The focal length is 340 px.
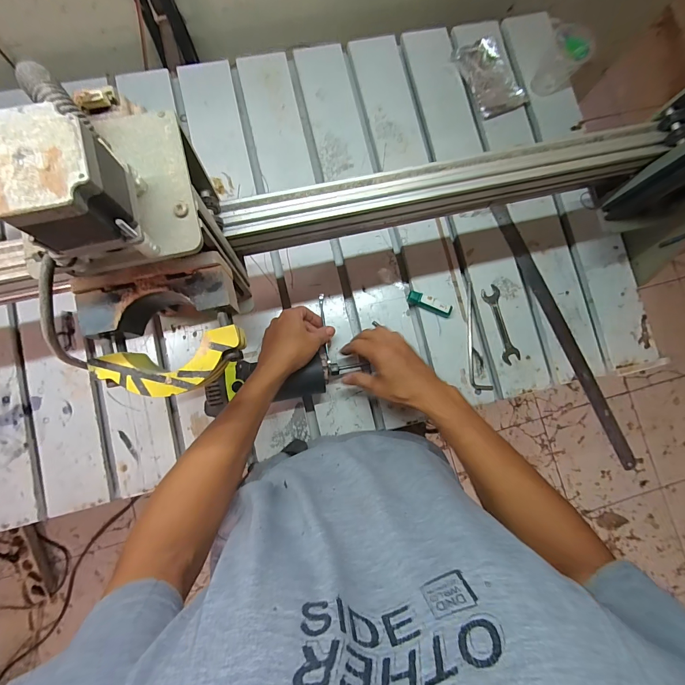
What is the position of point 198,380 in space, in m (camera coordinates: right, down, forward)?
(-0.116, 0.031, 0.279)

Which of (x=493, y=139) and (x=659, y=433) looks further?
(x=659, y=433)

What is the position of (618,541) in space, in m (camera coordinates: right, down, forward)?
(1.034, 0.746, 1.290)

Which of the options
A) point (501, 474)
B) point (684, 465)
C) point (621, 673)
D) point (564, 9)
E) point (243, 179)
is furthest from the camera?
point (684, 465)

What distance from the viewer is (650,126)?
40.0 cm

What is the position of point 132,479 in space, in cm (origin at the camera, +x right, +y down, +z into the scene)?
(-31.7, 20.7, 52.0)

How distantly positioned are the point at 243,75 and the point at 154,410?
59.1 centimetres

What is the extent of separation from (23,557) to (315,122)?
1601 mm

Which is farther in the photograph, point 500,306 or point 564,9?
point 564,9

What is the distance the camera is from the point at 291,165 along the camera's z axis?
1.958 ft

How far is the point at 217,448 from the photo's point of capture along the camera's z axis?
1.204 feet

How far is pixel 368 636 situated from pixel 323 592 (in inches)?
1.28

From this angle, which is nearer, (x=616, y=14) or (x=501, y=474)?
(x=501, y=474)

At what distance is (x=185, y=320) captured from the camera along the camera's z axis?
0.45 metres

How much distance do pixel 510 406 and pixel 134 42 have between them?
154.8 cm

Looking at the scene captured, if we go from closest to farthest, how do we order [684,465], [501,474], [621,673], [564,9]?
[621,673] → [501,474] → [564,9] → [684,465]

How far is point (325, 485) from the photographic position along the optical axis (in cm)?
34.7

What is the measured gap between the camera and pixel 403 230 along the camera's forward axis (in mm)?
599

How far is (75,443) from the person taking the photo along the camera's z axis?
0.52 m

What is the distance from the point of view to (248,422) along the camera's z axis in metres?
0.40

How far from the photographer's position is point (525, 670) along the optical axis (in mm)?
156

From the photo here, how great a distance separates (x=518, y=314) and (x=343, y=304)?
0.993ft

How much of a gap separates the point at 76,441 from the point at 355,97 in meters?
0.73
